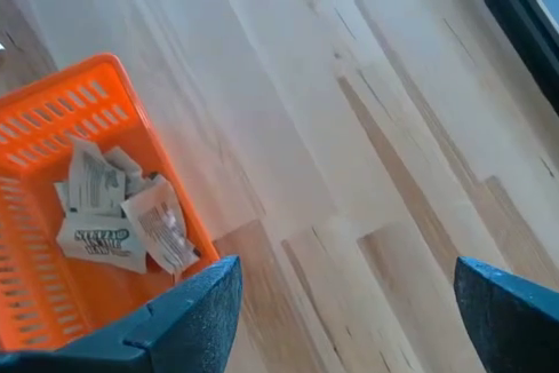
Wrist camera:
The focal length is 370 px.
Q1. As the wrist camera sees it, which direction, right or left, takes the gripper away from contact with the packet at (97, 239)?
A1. Right.

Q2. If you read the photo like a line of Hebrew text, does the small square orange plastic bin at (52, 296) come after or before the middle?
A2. After.

